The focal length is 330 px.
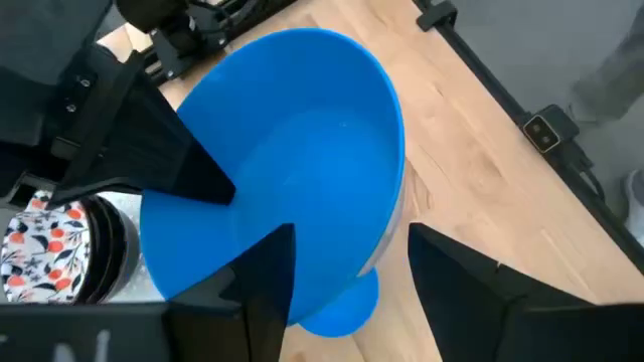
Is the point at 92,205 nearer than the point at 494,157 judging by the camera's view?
Yes

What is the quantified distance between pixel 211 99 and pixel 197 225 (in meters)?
0.06

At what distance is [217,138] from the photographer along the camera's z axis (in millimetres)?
172

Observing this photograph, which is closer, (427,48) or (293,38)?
(293,38)

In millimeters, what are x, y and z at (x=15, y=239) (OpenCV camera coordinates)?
(-299, 54, 312)

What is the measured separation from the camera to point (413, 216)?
0.45 meters

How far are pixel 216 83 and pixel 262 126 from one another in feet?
0.11

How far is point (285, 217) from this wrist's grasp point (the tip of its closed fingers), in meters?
0.07

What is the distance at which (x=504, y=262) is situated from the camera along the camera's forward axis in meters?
0.41

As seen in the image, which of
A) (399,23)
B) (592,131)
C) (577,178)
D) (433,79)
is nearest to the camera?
(577,178)

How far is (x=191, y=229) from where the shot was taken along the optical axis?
0.508 feet

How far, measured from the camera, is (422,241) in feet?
0.30

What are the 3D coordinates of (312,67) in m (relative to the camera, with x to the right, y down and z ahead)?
(-0.006, -0.054, 0.151)

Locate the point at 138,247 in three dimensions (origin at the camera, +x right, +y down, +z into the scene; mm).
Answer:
(-193, 66, 336)

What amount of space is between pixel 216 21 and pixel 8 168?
539mm

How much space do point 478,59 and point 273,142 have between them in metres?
0.43

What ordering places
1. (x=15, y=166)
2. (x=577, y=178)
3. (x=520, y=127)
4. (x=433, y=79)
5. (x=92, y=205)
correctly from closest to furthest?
(x=15, y=166), (x=92, y=205), (x=577, y=178), (x=520, y=127), (x=433, y=79)

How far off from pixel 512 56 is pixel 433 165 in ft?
3.53

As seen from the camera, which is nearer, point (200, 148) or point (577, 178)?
point (200, 148)

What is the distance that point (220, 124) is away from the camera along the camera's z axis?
170mm

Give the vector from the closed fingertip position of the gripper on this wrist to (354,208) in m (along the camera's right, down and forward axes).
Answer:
(0.004, -0.007, 0.047)

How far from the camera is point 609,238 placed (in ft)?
1.29

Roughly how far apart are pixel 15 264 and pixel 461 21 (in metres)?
0.64

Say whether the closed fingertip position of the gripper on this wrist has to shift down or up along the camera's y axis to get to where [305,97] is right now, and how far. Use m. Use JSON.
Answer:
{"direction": "up", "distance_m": 0.064}

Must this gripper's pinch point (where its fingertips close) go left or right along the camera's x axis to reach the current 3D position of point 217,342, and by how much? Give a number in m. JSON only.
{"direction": "left", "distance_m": 0.026}

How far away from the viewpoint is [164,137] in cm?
14.3

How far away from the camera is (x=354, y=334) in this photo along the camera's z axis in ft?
1.39
